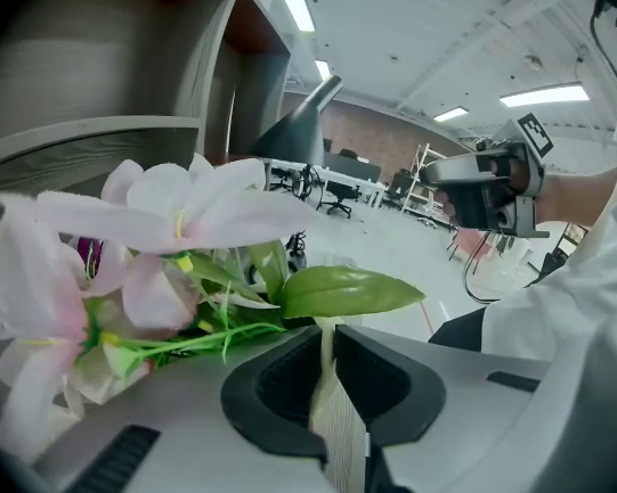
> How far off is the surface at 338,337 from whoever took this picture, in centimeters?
9.8 cm
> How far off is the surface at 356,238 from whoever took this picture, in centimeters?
235.4 cm
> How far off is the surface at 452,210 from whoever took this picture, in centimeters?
18.1 cm
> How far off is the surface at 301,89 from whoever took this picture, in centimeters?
349.8 cm
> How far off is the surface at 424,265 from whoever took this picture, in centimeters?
206.1 cm
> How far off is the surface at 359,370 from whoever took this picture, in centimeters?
7.7 cm
